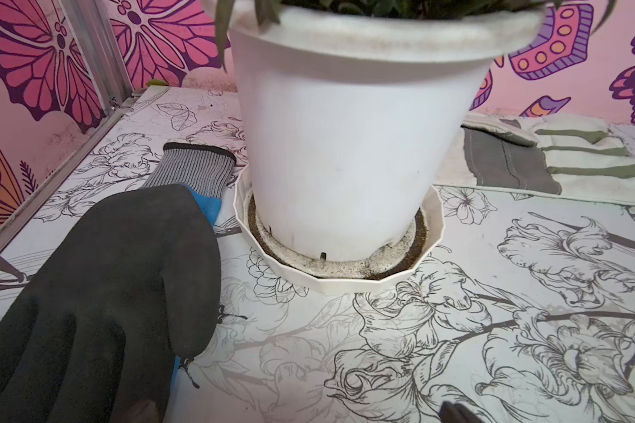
(1) Viewing this photo on a small screen that starts at the top and scrolls down, which of the black glove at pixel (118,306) or the potted plant comes into view first?
Solution: The potted plant
(2) In a copy of this image mirrored left-to-right, is the potted plant to the left or right of the black glove?
Solution: Left
(3) If columns are counted from the image's left edge, is the black glove's column number minus the potted plant's negative or positive?
Solution: Negative
(4) In a top-to-bottom list of what's in the photo, would the potted plant be placed ahead of the black glove?
Solution: Yes
